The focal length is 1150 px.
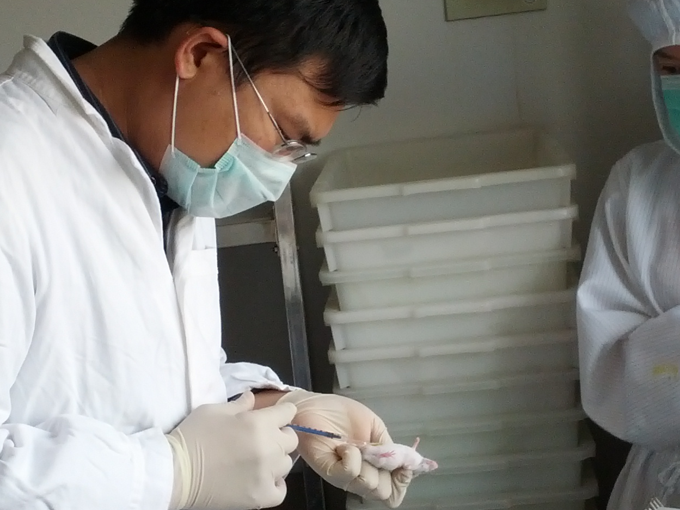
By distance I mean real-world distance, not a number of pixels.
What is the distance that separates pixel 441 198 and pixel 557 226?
18 cm

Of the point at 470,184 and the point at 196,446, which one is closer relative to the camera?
the point at 196,446

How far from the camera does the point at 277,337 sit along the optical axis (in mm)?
2121

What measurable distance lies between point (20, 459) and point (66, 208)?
0.81 feet

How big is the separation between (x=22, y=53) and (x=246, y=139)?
247 mm

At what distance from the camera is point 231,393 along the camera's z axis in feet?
4.44

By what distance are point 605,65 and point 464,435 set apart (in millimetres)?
700

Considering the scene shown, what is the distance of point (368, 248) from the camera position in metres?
1.74

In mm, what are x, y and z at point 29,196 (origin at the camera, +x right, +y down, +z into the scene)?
(-280, -53, 1033)

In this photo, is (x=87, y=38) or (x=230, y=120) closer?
(x=230, y=120)

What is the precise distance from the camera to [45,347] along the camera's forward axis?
1.05m

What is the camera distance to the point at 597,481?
1968mm

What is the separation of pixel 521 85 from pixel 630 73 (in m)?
0.19

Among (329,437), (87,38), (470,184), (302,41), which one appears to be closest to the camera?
(302,41)

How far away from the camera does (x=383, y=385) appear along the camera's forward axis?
1785 mm

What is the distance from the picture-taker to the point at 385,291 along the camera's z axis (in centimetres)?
176

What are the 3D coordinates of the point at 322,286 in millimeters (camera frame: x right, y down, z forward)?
(-32, 59, 2108)

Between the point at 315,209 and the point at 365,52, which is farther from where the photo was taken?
the point at 315,209

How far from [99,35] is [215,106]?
976mm

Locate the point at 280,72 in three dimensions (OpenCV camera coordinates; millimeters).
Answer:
(-57, -175, 1114)

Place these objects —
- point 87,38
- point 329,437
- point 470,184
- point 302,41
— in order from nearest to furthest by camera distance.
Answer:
point 302,41
point 329,437
point 470,184
point 87,38

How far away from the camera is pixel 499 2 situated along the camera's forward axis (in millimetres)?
2002

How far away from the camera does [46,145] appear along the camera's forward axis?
1080 millimetres
